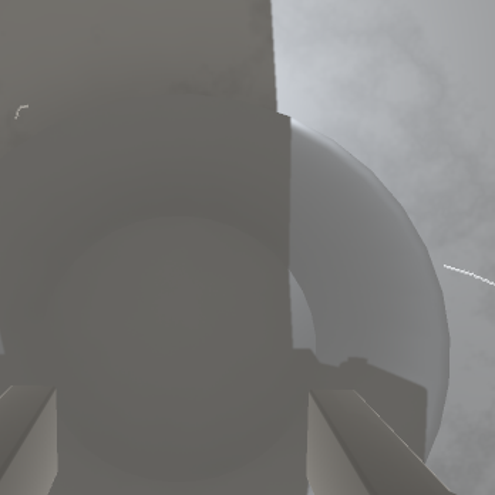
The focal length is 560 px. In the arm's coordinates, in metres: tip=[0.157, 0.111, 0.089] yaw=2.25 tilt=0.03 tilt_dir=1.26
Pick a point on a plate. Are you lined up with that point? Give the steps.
Plate: pixel (179, 299)
Going straight down, the gripper lands at: (179, 363)
Error right in the image ≈ -0.001 m
Error up in the image ≈ 0.018 m
Image right, in the arm's axes = (cos(yaw), sin(yaw)) = (cos(2.25), sin(2.25)) = (-0.628, 0.778)
Image up, in the arm's axes = (-sin(yaw), cos(yaw)) = (-0.778, -0.628)
Move = error right * image right + error up * image up = -0.001 * (-0.628, 0.778) + 0.018 * (-0.778, -0.628) = (-0.013, -0.012) m
Target = tip + move = (0.157, 0.111) + (-0.013, -0.012) = (0.144, 0.099) m
Distance to move = sqrt((-0.013)^2 + (-0.012)^2) = 0.018 m
Lined up (within 0.02 m)? 0.018 < 0.02, so yes
